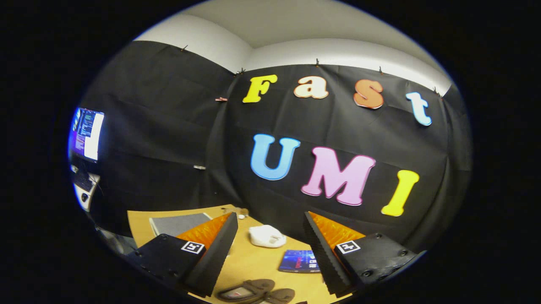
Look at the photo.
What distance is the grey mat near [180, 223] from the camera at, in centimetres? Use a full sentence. The grey mat near [180, 223] is at a depth of 40.7 cm.
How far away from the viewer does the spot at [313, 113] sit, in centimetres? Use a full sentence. Looking through the camera, the spot at [313, 113] is about 80.3 cm away.
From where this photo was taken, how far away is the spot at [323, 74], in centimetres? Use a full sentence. The spot at [323, 74] lies at roughly 78.4 cm from the camera.
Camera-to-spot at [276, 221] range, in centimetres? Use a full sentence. In camera coordinates, the spot at [276, 221] has a depth of 84.5 cm.
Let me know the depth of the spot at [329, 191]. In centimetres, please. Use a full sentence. The z-distance from the camera to the spot at [329, 191] is 70.9 cm.
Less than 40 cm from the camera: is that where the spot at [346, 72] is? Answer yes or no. No
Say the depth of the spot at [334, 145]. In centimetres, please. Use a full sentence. The spot at [334, 145] has a depth from the camera of 72.6 cm.
